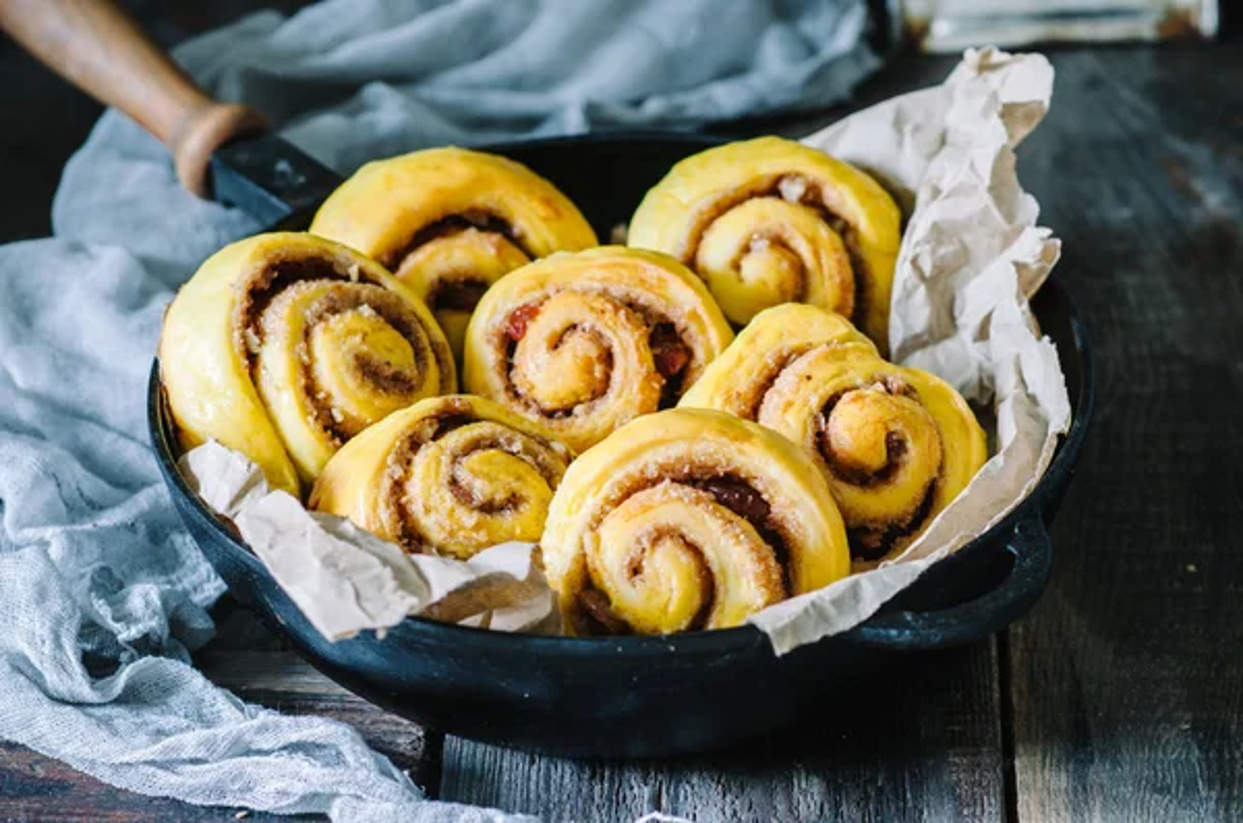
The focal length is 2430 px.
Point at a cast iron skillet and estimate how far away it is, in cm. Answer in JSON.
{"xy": [655, 666], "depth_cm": 65.2}
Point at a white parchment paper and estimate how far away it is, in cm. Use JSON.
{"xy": [929, 330], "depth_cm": 81.7}
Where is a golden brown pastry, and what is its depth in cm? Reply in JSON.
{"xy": [688, 527], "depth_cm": 68.6}
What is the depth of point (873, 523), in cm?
73.2
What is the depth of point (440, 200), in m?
0.819
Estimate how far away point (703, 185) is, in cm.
83.6
